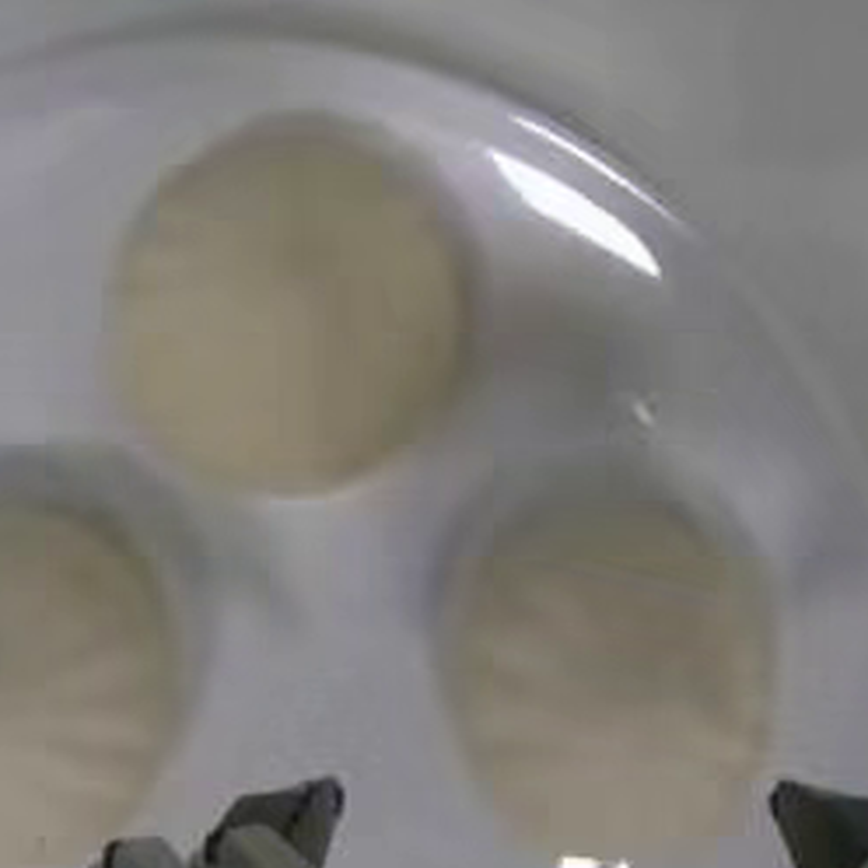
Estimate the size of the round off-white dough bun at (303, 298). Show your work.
Real size ~ 8.7 cm
Opposite edges: (132, 413), (435, 211)
Size in pixels = sqrt((435 - 132)**2 + (413 - 211)**2) = 364 px
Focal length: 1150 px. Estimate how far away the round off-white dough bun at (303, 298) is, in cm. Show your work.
Distance = focal length * real size / size in pixels = 1150 * 8.7 / 364 = 27.5 cm
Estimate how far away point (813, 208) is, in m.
0.308
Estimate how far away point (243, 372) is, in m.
0.276
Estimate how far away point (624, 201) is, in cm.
27.4
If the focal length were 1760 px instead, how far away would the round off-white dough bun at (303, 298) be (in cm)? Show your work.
Distance = focal length * real size / size in pixels = 1760 * 8.7 / 364 = 42.1 cm
